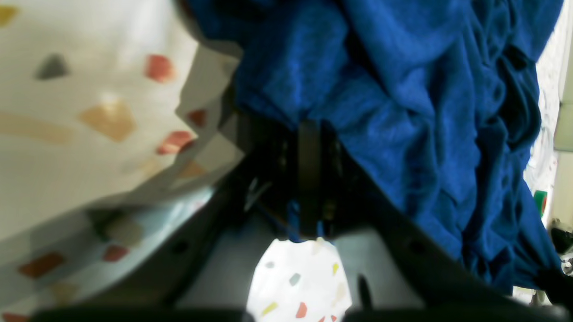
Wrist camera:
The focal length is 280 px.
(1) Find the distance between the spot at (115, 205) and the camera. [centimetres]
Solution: around 9.1 centimetres
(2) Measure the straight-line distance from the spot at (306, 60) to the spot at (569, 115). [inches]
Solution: around 23.5 inches
